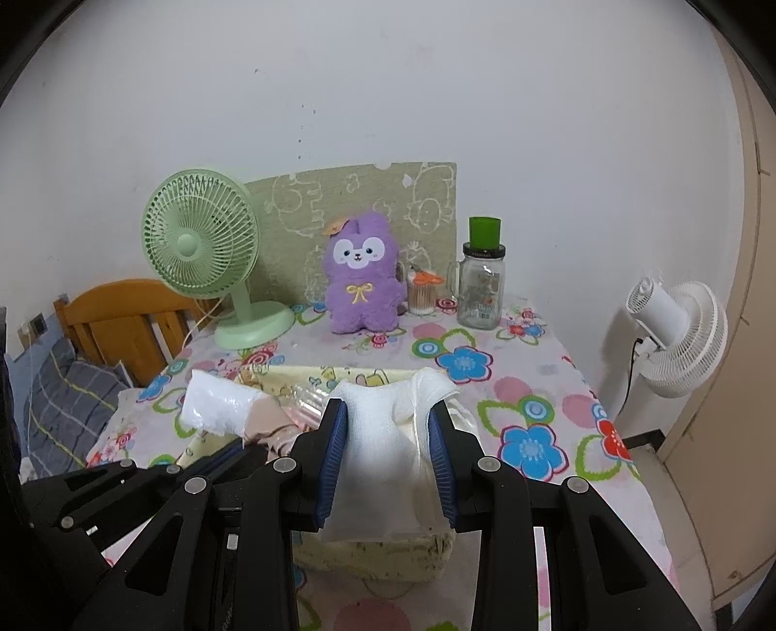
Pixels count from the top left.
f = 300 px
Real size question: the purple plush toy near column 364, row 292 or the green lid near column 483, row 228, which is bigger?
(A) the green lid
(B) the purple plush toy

(B) the purple plush toy

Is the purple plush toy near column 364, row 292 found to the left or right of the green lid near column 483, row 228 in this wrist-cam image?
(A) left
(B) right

(A) left

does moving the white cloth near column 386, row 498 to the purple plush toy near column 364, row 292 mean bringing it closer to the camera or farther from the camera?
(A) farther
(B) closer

(A) farther

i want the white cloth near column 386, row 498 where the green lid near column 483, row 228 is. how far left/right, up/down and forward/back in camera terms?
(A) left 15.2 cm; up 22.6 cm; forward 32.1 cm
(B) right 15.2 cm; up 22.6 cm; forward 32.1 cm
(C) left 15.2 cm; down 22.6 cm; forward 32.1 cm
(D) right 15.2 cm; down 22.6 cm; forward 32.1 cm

(B) right 15.2 cm; up 22.6 cm; forward 32.1 cm

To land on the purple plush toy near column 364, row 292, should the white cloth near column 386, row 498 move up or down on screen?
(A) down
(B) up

(B) up

